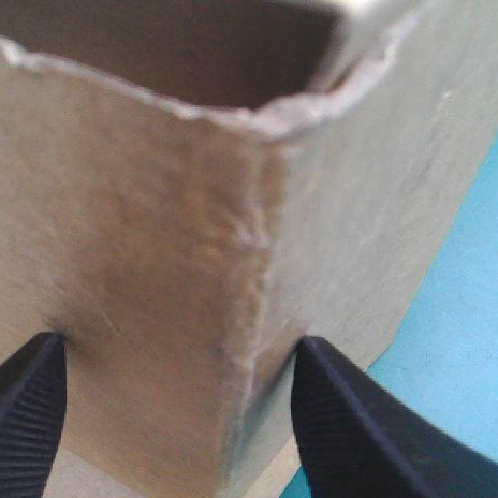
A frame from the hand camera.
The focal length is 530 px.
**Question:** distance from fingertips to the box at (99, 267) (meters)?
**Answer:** 0.041 m

